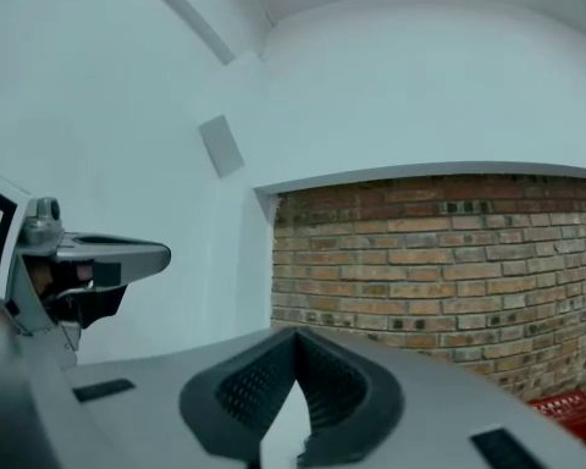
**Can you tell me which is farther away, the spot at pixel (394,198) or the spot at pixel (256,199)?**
the spot at pixel (256,199)

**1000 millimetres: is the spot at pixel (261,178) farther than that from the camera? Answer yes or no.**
no

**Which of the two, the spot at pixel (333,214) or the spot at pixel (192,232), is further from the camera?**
the spot at pixel (333,214)

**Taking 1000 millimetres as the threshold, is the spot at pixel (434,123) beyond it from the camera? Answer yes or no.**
no

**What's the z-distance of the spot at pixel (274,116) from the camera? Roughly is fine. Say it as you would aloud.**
seven hundred seventy-three millimetres

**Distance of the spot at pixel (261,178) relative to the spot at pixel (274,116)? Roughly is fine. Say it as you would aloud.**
three hundred twenty-nine millimetres

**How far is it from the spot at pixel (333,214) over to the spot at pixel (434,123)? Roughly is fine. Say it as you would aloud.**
five hundred six millimetres

